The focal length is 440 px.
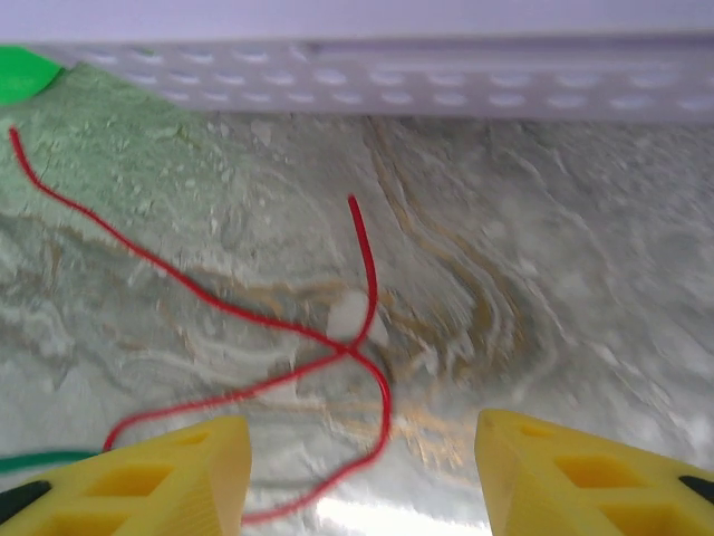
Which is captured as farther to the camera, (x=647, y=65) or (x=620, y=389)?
(x=620, y=389)

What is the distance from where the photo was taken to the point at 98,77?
17.8 centimetres

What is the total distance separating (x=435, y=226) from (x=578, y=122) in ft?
0.173

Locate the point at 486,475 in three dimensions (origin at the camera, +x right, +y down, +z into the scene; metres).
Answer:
(0.026, 0.042, 0.088)

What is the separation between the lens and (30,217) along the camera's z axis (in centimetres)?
18.6

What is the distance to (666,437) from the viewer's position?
0.405 feet

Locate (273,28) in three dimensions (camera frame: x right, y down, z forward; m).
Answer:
(-0.013, -0.038, 0.068)

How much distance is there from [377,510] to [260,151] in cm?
13.1

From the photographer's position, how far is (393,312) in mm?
145

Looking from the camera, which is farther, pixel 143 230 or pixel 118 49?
pixel 143 230

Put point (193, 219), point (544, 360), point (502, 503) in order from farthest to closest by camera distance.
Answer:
point (193, 219) > point (544, 360) > point (502, 503)

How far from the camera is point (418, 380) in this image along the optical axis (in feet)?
0.466

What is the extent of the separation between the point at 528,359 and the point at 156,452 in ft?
0.345

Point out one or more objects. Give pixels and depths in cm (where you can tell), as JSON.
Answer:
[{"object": "looped red cable", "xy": [218, 300]}, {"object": "purple basket", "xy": [446, 84], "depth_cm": 10.6}]

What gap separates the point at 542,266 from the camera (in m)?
0.133

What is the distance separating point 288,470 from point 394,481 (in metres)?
0.038

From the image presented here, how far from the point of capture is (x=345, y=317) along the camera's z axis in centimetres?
14.9

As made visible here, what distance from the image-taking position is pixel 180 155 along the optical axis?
0.548 ft
